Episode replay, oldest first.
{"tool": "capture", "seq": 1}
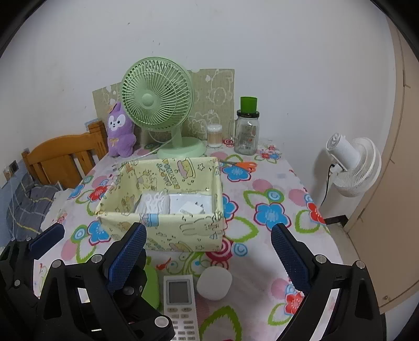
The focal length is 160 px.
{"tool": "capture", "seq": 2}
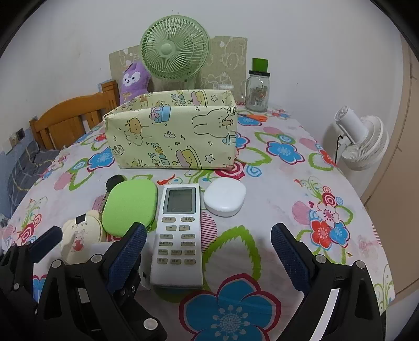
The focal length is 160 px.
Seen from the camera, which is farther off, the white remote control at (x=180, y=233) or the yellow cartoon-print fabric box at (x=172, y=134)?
yellow cartoon-print fabric box
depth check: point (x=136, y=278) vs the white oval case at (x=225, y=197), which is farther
white oval case at (x=225, y=197)
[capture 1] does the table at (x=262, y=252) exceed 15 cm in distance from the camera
Yes
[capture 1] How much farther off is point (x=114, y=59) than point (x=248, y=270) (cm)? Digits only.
20.0
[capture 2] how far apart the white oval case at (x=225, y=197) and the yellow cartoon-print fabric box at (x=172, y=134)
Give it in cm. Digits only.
10.6
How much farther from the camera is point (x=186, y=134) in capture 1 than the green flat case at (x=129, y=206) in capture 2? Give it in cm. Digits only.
45.5
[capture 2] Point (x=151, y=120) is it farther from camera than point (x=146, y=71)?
No
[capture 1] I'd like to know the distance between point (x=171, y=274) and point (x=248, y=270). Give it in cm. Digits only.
12.4
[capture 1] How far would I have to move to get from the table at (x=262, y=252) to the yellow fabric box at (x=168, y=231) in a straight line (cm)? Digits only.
16.3
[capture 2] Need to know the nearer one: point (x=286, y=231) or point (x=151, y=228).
point (x=286, y=231)
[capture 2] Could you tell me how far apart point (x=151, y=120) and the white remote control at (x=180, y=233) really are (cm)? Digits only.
14.3
